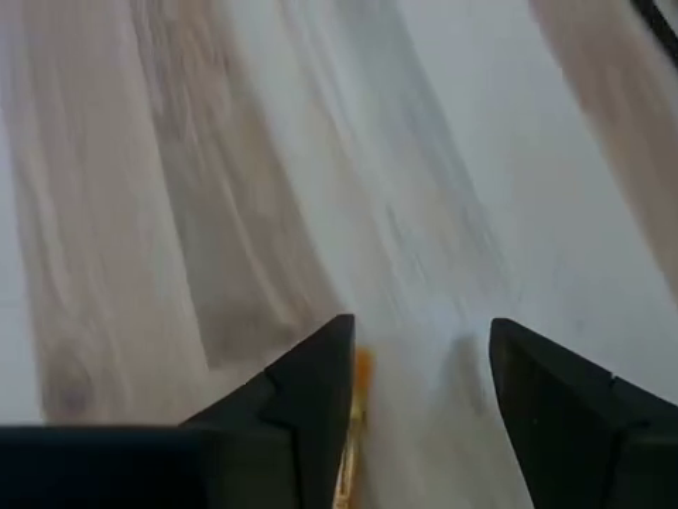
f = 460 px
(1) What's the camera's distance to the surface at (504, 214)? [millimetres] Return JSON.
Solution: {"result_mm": 132}
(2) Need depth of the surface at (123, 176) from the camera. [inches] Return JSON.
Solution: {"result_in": 5.7}
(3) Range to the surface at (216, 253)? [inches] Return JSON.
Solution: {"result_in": 5.3}
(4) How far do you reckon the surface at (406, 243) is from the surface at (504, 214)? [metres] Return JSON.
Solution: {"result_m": 0.031}
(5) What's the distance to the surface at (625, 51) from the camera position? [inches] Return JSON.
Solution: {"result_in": 5.7}
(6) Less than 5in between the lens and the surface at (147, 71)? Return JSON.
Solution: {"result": false}
